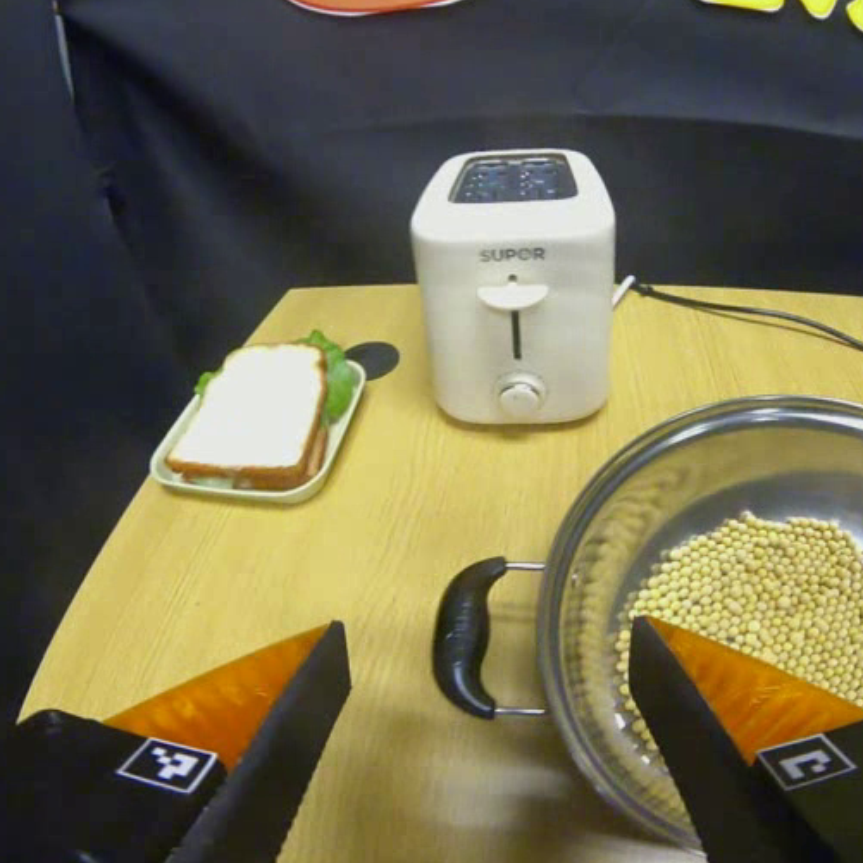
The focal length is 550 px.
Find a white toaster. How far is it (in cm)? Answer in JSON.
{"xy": [514, 224], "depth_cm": 28.1}
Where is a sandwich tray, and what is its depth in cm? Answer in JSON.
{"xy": [169, 478], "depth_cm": 32.0}
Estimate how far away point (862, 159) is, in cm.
46.7
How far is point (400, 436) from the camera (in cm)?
37.0
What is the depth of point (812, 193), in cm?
50.6
